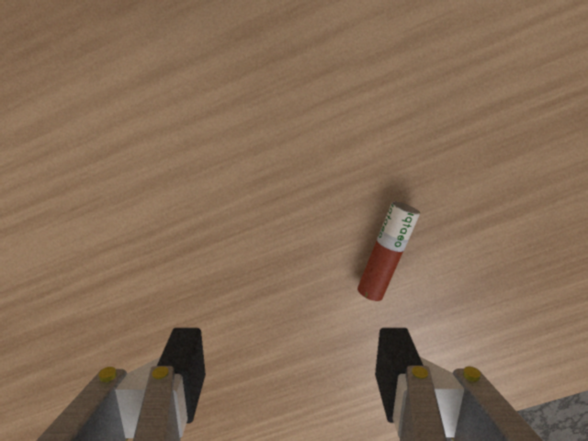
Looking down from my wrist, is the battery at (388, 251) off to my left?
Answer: No
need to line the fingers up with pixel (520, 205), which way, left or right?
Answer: Right!
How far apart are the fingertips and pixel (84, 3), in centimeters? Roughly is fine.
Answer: Estimated at 21 centimeters.
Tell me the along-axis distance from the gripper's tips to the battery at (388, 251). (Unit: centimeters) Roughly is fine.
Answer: Close to 11 centimeters.
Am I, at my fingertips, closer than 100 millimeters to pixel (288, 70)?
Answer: No
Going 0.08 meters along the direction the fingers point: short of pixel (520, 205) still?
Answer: Yes
